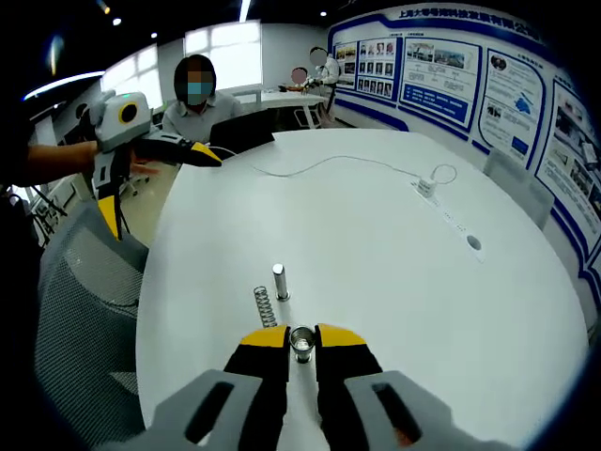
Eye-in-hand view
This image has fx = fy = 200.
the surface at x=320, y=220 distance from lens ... 328 mm.
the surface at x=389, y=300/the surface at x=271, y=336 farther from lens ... The surface at x=389, y=300.
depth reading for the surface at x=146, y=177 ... 2193 mm.
